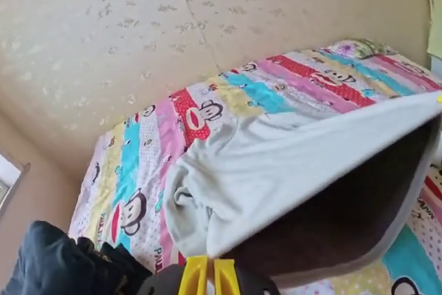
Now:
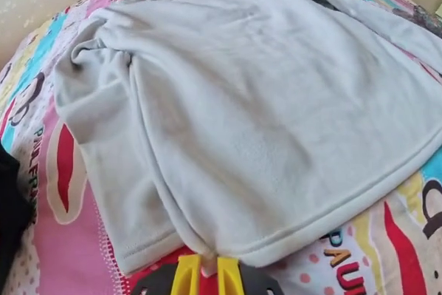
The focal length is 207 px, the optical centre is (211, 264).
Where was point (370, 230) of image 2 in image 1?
out of view
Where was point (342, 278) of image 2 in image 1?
out of view
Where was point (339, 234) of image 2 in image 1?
out of view
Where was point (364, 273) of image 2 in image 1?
out of view
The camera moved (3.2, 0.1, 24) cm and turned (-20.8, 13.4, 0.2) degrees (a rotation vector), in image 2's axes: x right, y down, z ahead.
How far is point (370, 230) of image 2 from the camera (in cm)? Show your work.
In image 1: out of view, so can't triangulate
Depth ≈ 17.0 cm
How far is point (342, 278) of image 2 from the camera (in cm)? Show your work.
In image 1: out of view, so can't triangulate
Depth ≈ 16.8 cm
